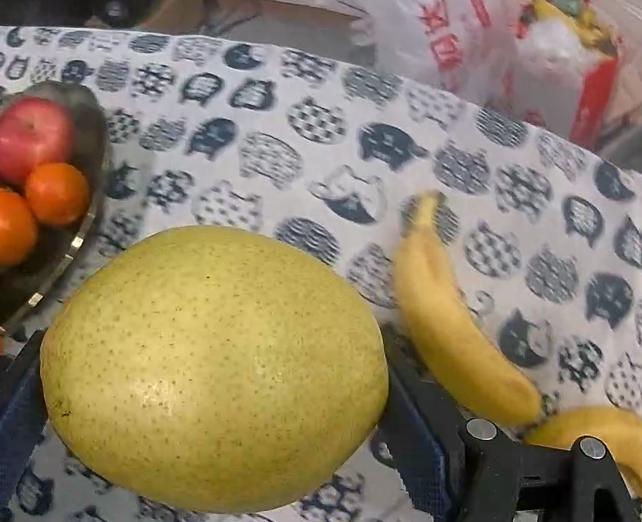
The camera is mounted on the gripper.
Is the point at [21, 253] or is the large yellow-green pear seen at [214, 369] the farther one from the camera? Looks like the point at [21, 253].
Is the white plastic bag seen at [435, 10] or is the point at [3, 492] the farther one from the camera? Looks like the white plastic bag seen at [435, 10].
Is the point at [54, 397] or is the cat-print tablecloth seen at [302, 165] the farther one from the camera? Looks like the cat-print tablecloth seen at [302, 165].
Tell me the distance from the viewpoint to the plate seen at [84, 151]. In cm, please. The plate seen at [84, 151] sits about 31.5 cm away.
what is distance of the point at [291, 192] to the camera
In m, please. 0.276 m, roughly.
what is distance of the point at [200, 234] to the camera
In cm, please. Estimated at 9.6 cm.
